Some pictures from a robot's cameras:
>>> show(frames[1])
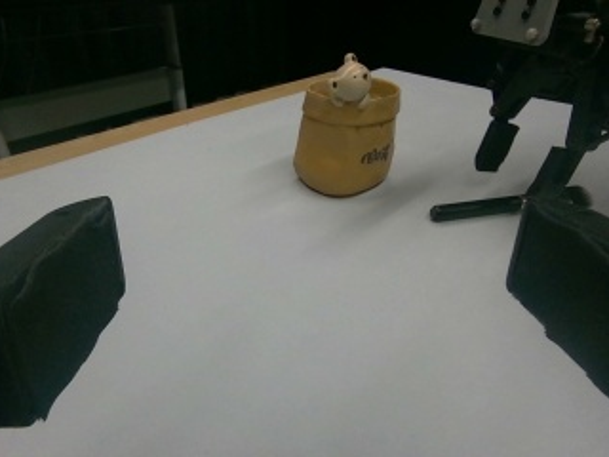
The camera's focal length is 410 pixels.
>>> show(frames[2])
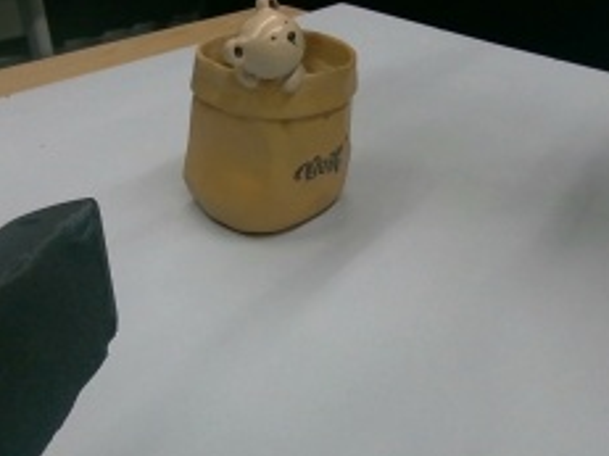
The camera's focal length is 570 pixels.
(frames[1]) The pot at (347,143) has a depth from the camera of 31 cm.
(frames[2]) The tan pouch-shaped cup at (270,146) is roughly 7 cm across.
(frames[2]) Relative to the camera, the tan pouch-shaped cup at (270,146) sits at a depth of 25 cm.
